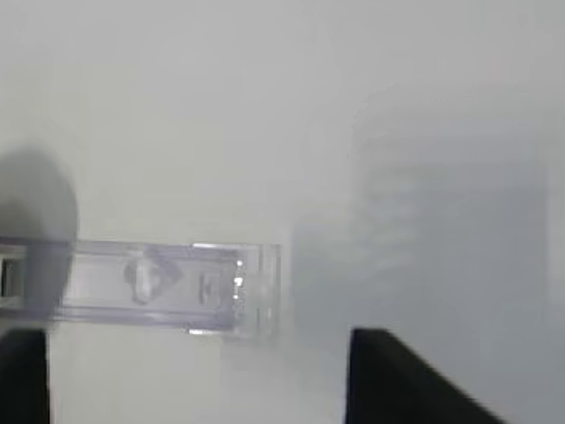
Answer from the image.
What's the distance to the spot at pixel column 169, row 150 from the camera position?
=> approximately 32.6 cm
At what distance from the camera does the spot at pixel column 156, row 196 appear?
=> approximately 32.5 cm
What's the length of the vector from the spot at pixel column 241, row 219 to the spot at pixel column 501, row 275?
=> approximately 10.7 cm
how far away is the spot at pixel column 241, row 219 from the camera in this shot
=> approximately 32.6 cm
